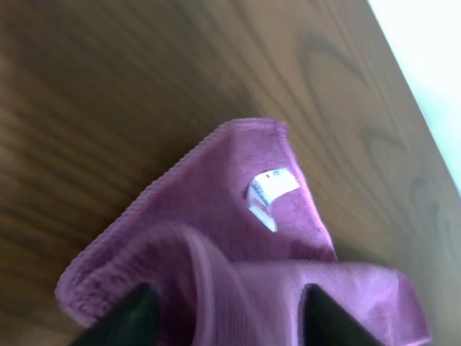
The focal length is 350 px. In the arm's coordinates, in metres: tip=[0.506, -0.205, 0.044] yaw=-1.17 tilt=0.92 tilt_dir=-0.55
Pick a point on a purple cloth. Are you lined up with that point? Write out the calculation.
Purple cloth: pixel (188, 242)
Where the gripper would land if it went straight down: (151, 278)
Offset right in the picture ≈ 0.010 m
Offset up in the picture ≈ 0.012 m
Picture right, in the arm's axes = (cos(yaw), sin(yaw)) = (cos(-1.17), sin(-1.17)) = (0.390, -0.921)
Picture up, in the arm's axes = (-sin(yaw), cos(yaw)) = (0.921, 0.390)
Move = offset right · picture right + offset up · picture up = 0.010 · (0.390, -0.921) + 0.012 · (0.921, 0.390) = (0.015, -0.005) m
Target = tip + move = (0.506, -0.205) + (0.015, -0.005) = (0.521, -0.210) m
Length of the move = √(0.015² + (-0.005)²) = 0.016 m
Lined up (within 0.02 m)? 0.016 < 0.02, so yes
